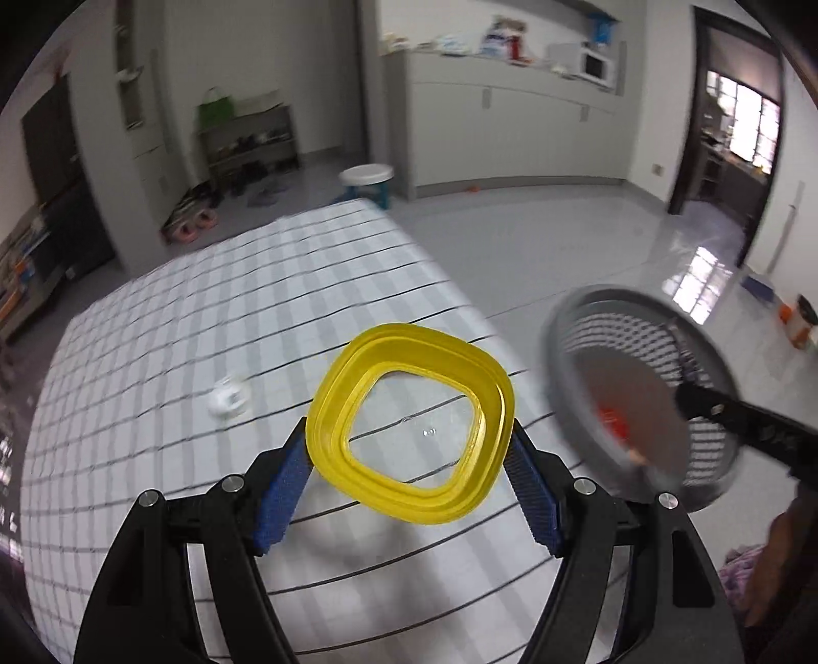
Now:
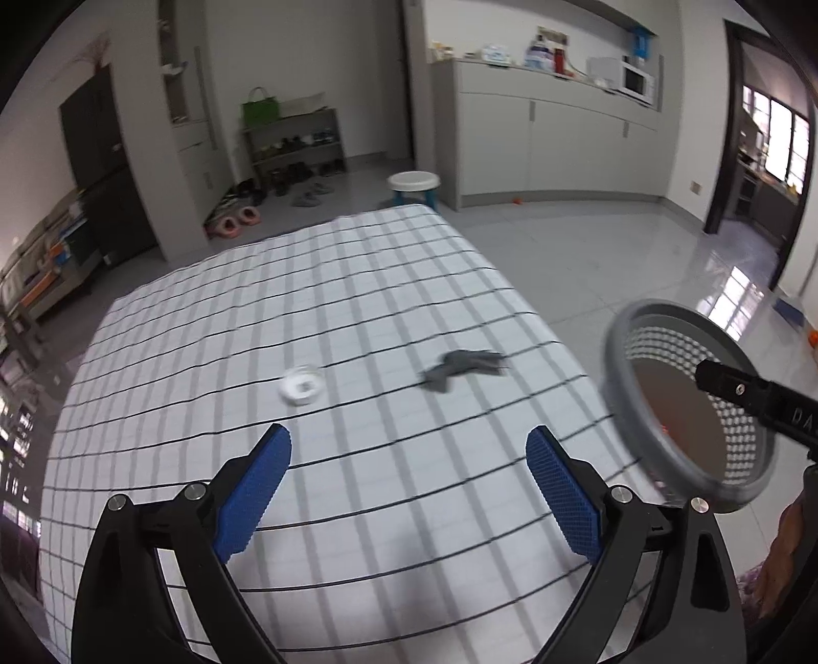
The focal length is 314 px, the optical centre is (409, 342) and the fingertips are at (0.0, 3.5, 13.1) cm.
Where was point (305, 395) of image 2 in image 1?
[233, 407]
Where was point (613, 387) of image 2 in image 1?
[553, 383]
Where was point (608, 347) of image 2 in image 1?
[549, 340]
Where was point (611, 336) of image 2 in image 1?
[552, 328]
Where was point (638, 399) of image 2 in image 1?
[578, 395]
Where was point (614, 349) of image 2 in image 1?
[554, 341]
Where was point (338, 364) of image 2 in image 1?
[265, 373]
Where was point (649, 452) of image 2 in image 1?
[590, 453]
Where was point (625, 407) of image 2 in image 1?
[564, 405]
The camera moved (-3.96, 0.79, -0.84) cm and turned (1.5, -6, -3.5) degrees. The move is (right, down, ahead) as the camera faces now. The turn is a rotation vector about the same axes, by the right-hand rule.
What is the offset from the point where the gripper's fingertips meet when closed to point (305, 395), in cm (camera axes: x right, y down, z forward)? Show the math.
In image 1: (233, 407)
Lens distortion: too large to triangulate
Depth ≈ 25.7 cm
Right of the camera ≈ -8.9 cm
Down from the camera ≈ 4.6 cm
From the fingertips = (right, down, depth) − fingertips = (-8.9, 4.6, 25.7) − (0.0, 3.5, 13.1) = (-8.9, 1.1, 12.6) cm
If I closed now, would that point be between the fingertips? no
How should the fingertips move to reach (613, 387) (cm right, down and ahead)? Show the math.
In image 1: (553, 383)
Lens distortion: too large to triangulate
Depth ≈ 22.3 cm
Right of the camera ≈ 17.2 cm
Down from the camera ≈ 3.9 cm
From the fingertips = (right, down, depth) − fingertips = (17.2, 3.9, 22.3) − (0.0, 3.5, 13.1) = (17.2, 0.4, 9.2) cm
If I closed now, would that point be between the fingertips? no
